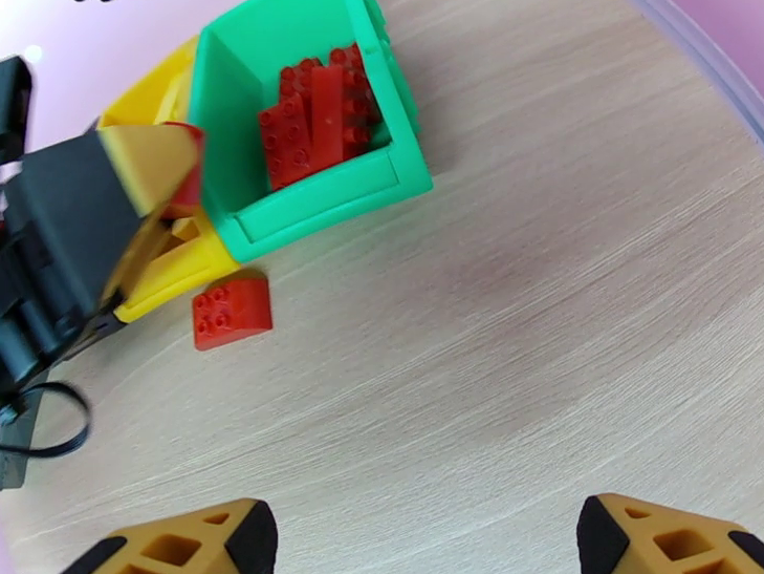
### Is the gripper's right side, from the camera's view, the side facing the red lego at <233, 311>? Format: JSON
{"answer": "no"}

### In the camera view, is neither 'the gripper is left of the red lego at <233, 311>' nor 'the red lego at <233, 311> is right of the gripper' false? Format: JSON
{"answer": "no"}

